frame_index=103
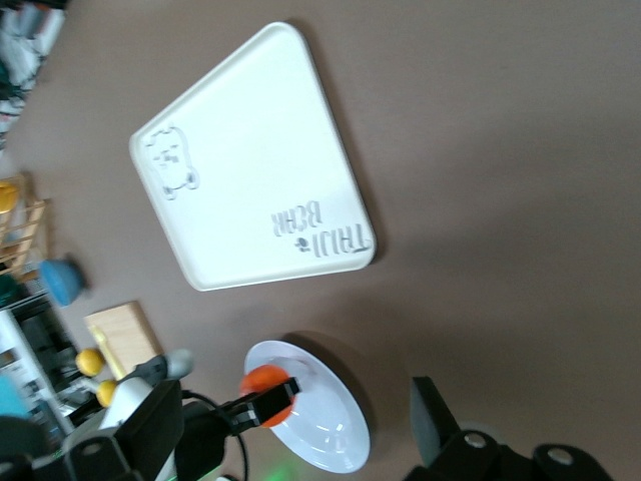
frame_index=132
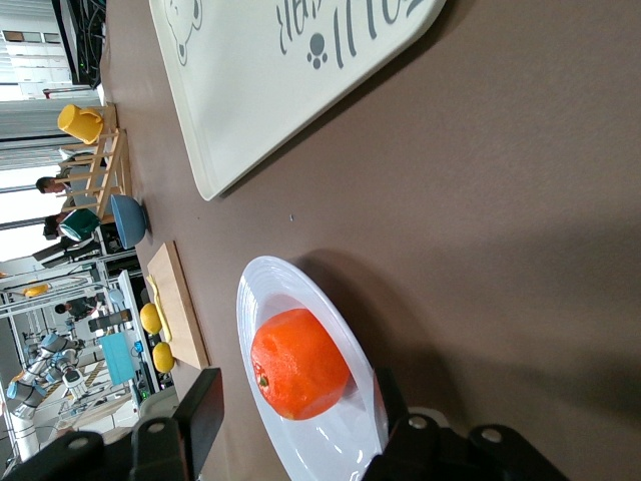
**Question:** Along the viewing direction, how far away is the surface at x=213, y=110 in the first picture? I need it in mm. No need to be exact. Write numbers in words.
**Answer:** four hundred eighty-three millimetres

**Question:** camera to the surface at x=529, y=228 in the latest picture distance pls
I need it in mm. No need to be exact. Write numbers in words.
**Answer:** one hundred fifty millimetres

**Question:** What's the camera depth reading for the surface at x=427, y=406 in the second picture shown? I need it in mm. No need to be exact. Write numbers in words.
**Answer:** two hundred twenty-three millimetres

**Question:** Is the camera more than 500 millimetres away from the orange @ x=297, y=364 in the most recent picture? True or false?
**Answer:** false

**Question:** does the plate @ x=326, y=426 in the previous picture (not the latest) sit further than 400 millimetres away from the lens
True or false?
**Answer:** true

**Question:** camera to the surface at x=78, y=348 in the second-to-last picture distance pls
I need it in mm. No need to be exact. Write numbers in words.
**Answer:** one thousand two hundred ninety-eight millimetres

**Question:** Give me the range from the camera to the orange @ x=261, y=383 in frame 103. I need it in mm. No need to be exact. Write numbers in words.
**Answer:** five hundred twenty-three millimetres

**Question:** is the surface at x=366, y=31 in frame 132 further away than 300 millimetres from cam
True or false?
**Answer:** false

